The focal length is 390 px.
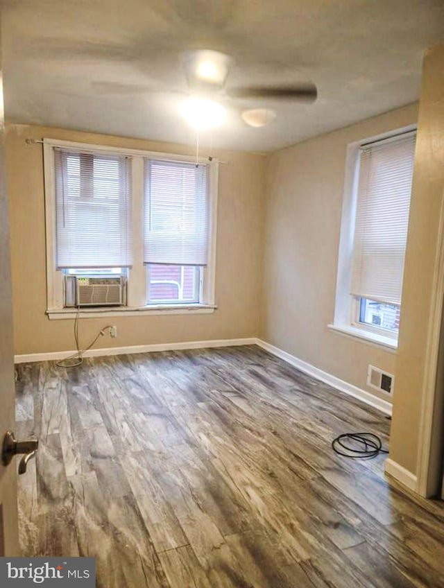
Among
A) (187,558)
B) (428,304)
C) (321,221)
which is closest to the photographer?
(187,558)

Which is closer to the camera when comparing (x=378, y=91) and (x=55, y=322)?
(x=378, y=91)

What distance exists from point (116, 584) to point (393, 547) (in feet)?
4.00

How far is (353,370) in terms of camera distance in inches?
143

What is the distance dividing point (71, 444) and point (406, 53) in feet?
10.3

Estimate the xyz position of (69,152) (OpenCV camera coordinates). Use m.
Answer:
(-1.60, -1.49, 4.15)

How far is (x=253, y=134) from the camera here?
4.02 metres

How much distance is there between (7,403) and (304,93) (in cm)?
284

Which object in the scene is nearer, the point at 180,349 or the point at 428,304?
the point at 428,304

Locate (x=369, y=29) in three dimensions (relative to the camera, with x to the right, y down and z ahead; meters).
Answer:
(0.75, -1.34, 2.00)

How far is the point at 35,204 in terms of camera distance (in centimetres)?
407

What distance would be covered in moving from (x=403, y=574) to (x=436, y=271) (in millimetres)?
1397

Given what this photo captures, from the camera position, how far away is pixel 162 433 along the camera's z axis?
9.16ft

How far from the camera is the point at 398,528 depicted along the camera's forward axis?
75.2 inches

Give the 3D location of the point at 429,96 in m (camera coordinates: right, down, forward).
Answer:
(1.10, -1.04, 2.08)

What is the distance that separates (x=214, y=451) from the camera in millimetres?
2586

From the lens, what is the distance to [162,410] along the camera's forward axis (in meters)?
3.18

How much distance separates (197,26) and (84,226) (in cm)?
275

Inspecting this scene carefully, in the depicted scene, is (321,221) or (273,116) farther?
(321,221)

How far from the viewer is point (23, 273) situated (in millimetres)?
4129

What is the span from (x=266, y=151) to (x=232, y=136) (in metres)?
0.82

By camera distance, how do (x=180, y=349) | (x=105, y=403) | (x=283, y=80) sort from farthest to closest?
1. (x=180, y=349)
2. (x=105, y=403)
3. (x=283, y=80)

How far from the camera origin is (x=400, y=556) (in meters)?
1.74
